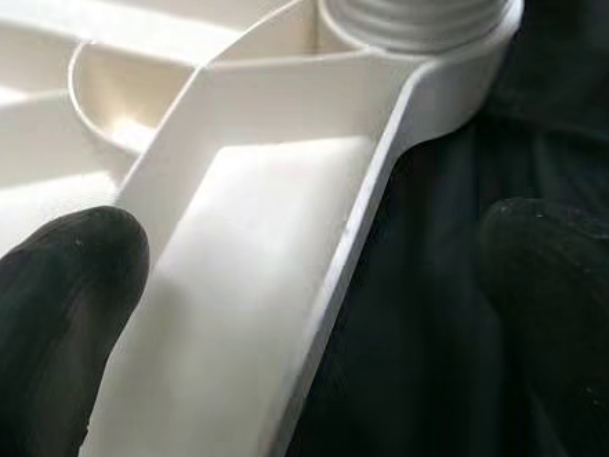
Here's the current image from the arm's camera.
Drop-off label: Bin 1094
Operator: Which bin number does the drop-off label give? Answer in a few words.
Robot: Bin 1094
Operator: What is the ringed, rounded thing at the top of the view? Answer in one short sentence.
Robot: It looks like a round, ridged socket or post at the corner of the part.
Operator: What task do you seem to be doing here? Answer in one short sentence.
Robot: I seem to be gripping or lining up to grip a molded part.
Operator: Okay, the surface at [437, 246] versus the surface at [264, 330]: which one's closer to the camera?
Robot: surface at [264, 330]
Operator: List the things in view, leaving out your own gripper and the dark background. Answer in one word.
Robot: Plastic
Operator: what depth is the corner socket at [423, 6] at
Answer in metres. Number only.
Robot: 0.142
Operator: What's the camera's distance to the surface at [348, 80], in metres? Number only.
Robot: 0.159
